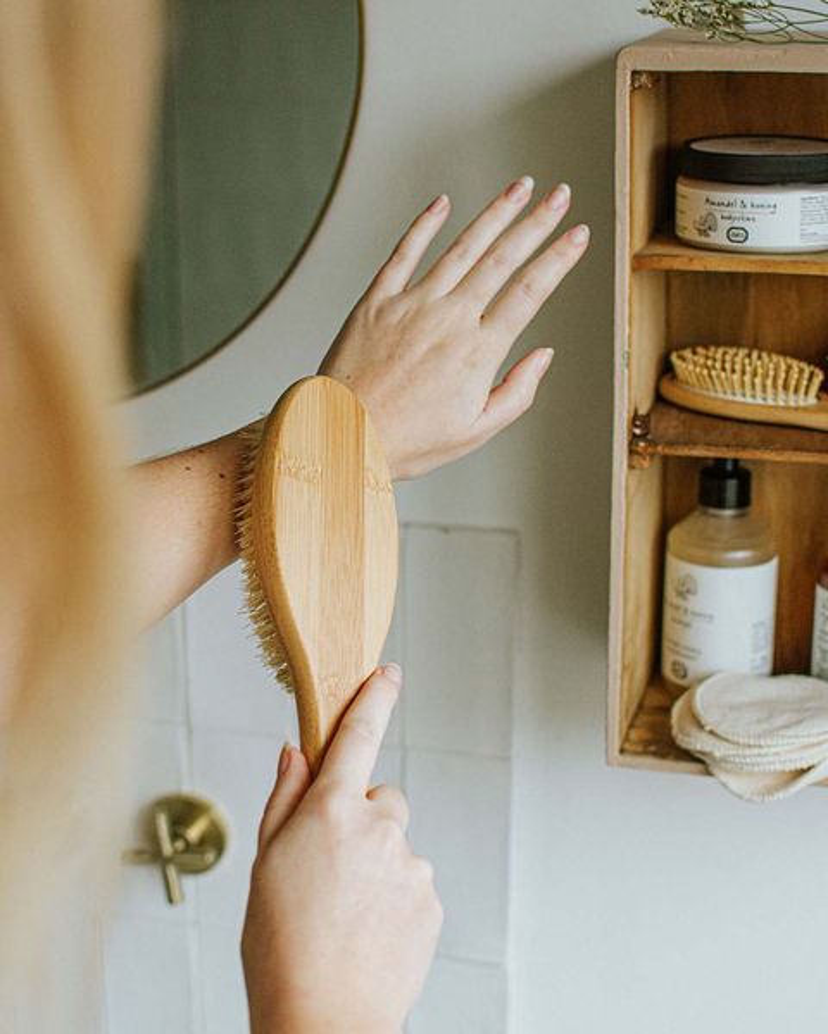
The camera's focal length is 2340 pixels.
[request] Does the wall tile at x=459, y=638 fall at a range of less than 0.9 m from the camera?
[reply] Nope
[request] Is the wooden brush with bristles at x=318, y=550 at less than 0.5 m from the camera?
[reply] Nope
[request] How far from the wall tile at x=459, y=638 is the wooden brush with bristles at x=318, y=550? In m, please.
[reply] distance from the wooden brush with bristles at x=318, y=550 to the wall tile at x=459, y=638 is roughly 0.46 m
[request] From the camera's point of view, which is nearer: point x=533, y=281 or point x=770, y=850?
[reply] Between point x=533, y=281 and point x=770, y=850, the one more in the foreground is point x=533, y=281.
